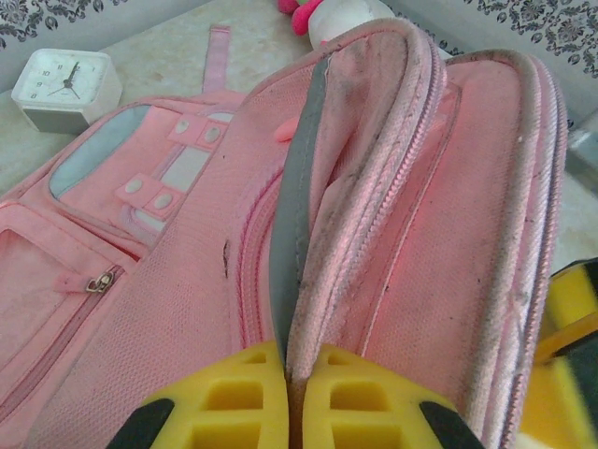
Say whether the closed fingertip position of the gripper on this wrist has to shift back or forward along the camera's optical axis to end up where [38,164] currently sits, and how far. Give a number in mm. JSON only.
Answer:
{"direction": "forward", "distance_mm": 281}

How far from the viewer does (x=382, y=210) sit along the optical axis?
83 mm

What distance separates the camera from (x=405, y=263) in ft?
0.337

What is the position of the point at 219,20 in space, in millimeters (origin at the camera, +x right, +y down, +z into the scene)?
(-106, -299, 525)

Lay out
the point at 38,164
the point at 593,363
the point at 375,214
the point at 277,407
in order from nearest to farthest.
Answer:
the point at 277,407
the point at 375,214
the point at 593,363
the point at 38,164

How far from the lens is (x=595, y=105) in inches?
20.90

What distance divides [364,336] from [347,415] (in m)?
0.039

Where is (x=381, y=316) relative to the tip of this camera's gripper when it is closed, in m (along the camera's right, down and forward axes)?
(0.023, -0.010, 0.005)

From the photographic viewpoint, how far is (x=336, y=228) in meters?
0.080

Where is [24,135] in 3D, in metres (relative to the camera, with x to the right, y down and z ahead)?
(-0.287, -0.099, 0.388)

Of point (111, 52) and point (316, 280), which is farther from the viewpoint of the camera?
point (111, 52)

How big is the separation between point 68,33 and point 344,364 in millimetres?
523

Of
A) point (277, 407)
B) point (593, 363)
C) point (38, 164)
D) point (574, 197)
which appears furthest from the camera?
point (574, 197)

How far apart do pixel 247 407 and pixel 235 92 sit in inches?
17.36

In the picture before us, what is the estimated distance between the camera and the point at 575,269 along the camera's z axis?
19.8 cm

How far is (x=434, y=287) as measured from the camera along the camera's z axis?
0.096m

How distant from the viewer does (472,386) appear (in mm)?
78

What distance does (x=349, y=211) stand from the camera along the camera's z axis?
80 mm

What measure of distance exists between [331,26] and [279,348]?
454mm

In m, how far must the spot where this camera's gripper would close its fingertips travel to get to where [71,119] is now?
0.394

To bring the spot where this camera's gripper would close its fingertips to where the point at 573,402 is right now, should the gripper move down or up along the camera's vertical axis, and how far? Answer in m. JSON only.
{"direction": "down", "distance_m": 0.021}

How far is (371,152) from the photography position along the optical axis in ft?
0.280

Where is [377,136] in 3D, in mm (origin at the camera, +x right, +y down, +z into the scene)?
(20, -22, 87)

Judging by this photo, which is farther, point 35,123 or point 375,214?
point 35,123

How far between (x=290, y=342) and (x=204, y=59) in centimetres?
48.9

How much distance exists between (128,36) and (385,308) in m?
0.542

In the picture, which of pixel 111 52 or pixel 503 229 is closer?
pixel 503 229
